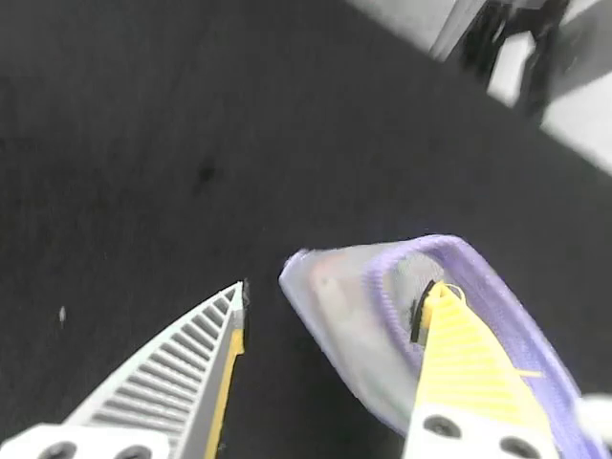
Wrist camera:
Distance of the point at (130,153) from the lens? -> 30.6 cm
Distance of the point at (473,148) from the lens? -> 39.2 cm
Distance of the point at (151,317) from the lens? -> 29.3 cm
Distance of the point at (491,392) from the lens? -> 8.5 cm
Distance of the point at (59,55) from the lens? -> 30.3 cm
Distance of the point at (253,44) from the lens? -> 34.6 cm
